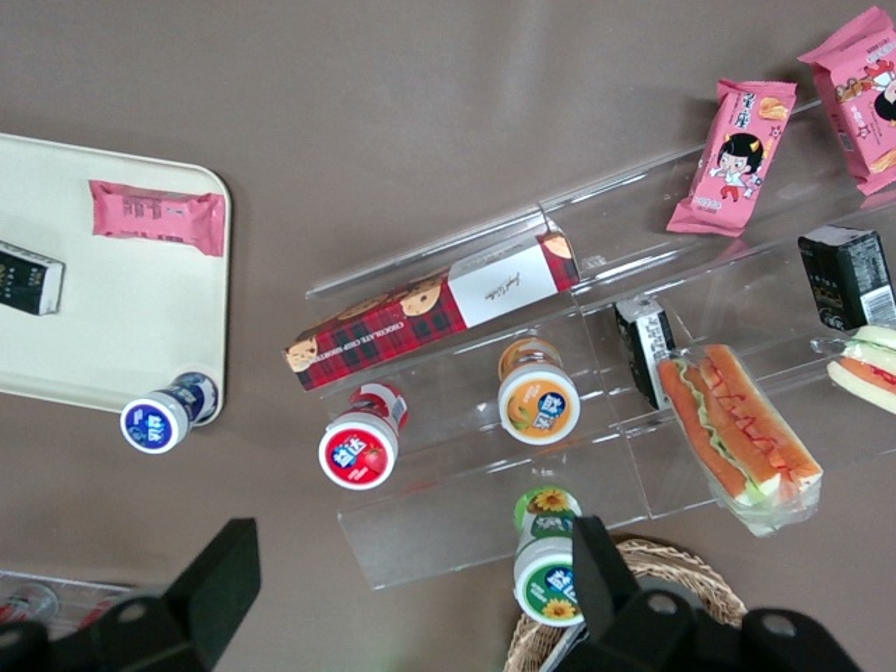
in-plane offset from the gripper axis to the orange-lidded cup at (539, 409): 66 mm right; 23 mm down.
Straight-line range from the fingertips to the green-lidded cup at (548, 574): 206 mm.
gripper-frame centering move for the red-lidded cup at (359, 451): 59 mm left; 57 mm down.
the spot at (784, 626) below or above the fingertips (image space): Below.
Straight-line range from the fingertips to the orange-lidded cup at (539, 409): 220 mm.
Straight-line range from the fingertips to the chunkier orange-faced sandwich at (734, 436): 224 mm.
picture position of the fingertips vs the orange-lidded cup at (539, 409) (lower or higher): Lower.
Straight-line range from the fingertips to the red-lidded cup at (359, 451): 235 mm.
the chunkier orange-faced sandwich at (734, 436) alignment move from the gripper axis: 167 mm right; 22 mm down.
